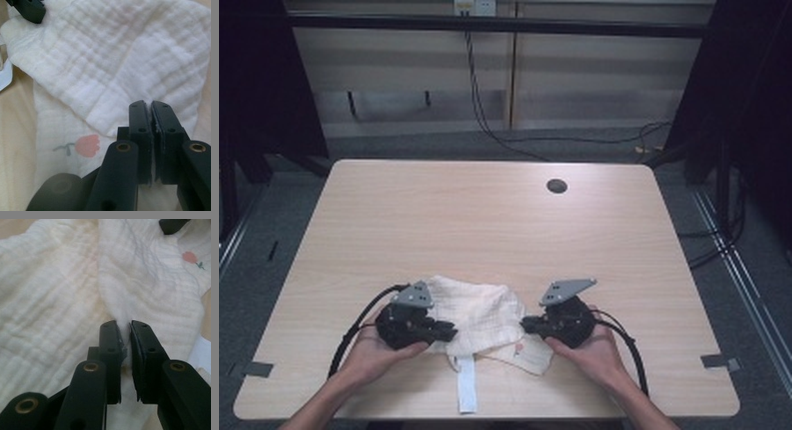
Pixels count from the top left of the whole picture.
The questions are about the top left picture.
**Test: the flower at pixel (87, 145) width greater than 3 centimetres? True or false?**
false

